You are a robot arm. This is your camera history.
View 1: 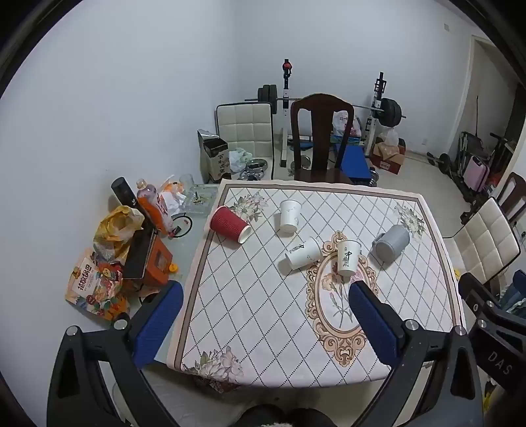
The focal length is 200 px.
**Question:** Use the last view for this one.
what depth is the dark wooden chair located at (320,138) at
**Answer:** 1208mm, roughly.

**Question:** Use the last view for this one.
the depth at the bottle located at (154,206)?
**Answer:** 560mm from the camera.

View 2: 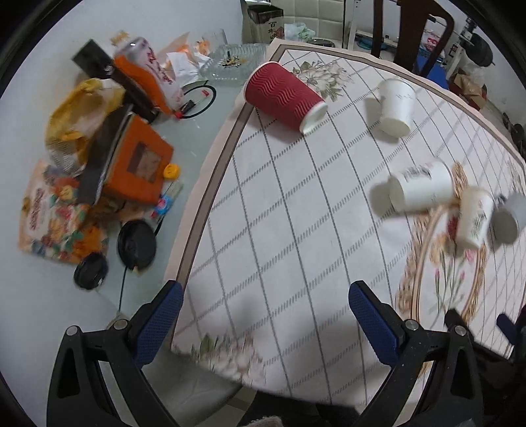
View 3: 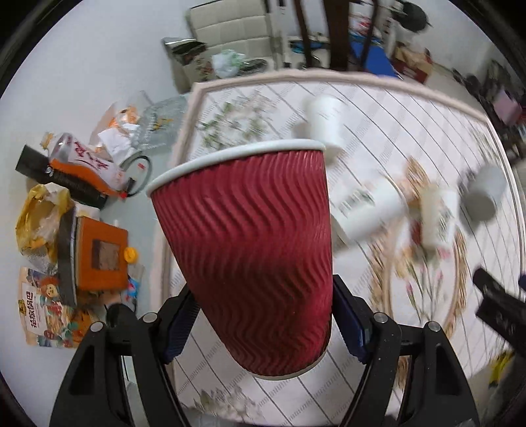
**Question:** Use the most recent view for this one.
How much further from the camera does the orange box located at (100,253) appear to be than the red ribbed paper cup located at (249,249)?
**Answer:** Close to 206mm.

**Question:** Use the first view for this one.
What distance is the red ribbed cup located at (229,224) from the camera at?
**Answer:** Depth: 588mm.

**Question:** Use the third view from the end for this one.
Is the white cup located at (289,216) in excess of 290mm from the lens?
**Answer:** yes

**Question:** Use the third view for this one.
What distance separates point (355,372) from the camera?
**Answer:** The camera is 221mm from point (355,372).

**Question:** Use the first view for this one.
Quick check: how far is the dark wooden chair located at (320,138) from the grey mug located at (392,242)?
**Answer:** Roughly 936mm.

